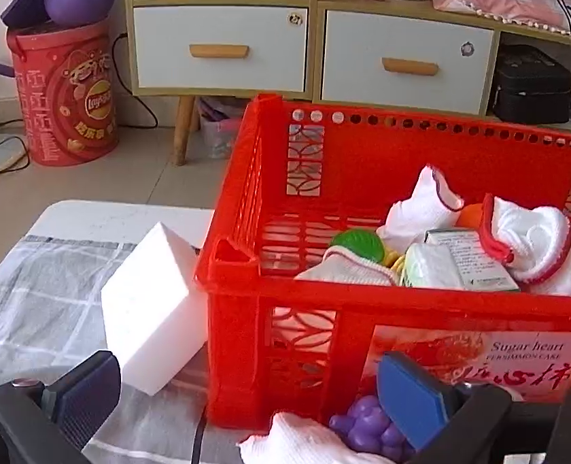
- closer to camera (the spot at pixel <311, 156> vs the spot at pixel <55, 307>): the spot at pixel <55, 307>
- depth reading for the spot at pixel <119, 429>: 10.6 inches
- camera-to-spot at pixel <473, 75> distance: 39.6 inches
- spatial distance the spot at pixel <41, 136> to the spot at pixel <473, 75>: 40.2 inches
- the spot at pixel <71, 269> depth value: 15.0 inches
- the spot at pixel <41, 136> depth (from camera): 44.5 inches
